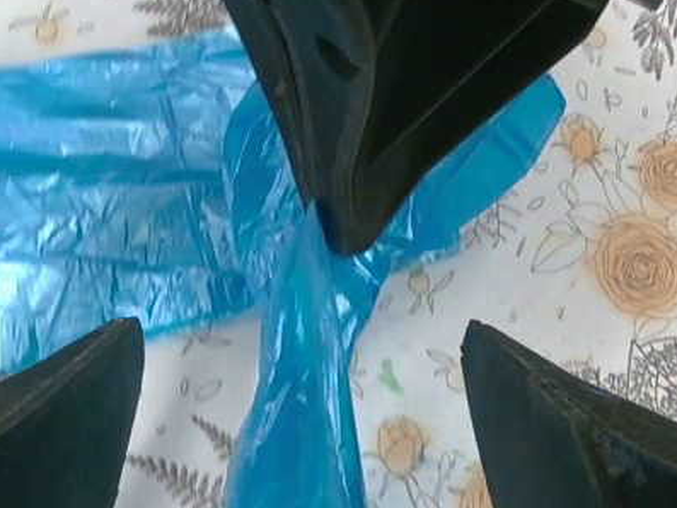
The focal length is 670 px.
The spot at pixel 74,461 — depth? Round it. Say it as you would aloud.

Eleven centimetres.

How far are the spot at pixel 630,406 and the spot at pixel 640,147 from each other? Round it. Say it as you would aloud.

Twenty centimetres.

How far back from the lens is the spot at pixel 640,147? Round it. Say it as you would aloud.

Twenty-seven centimetres.

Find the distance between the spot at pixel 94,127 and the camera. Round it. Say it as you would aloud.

Twenty-four centimetres.

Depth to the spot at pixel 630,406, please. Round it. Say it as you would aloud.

Ten centimetres.

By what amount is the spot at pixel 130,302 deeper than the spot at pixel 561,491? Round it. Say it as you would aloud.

Thirteen centimetres.

